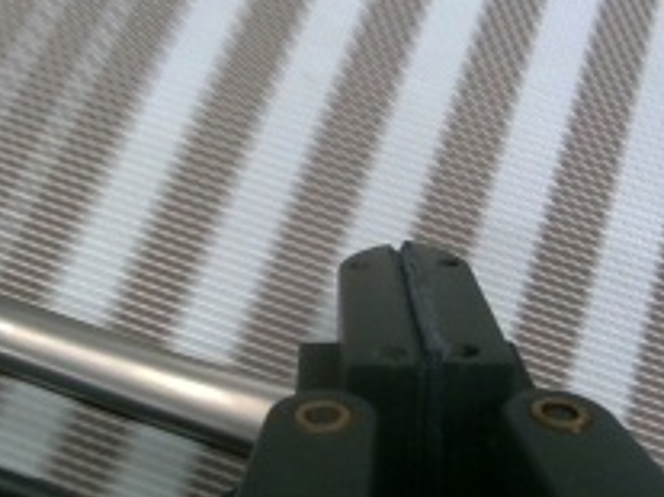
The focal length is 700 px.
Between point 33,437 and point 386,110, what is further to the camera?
point 386,110

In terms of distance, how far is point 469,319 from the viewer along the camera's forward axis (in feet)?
0.279

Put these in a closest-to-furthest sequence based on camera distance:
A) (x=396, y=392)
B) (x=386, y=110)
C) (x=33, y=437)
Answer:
1. (x=396, y=392)
2. (x=33, y=437)
3. (x=386, y=110)

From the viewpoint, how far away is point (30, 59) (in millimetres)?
134

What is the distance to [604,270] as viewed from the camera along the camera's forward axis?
0.129 metres

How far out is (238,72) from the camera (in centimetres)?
13.6

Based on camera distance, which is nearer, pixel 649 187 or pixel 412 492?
pixel 412 492

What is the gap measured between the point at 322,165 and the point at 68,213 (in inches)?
1.84

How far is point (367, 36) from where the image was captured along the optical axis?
0.458 feet

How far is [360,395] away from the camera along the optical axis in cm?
7.7

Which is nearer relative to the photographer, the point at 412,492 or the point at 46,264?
the point at 412,492

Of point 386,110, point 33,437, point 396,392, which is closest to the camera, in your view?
point 396,392

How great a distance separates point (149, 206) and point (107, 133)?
1.7 cm

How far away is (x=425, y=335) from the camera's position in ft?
0.271

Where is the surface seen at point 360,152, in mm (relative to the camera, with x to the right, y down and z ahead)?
(5, -18, 132)

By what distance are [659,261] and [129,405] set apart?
0.099 m

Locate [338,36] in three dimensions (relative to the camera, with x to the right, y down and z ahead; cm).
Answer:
(0.1, -4.2, 13.9)

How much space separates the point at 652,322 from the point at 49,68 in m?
0.122

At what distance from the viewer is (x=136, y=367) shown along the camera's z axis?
11.8 cm

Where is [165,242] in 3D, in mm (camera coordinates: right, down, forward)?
(-30, -1, 125)

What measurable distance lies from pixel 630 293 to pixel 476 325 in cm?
5.8

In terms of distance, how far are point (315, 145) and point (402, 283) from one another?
4.7 centimetres

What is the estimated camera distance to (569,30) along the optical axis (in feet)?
0.468
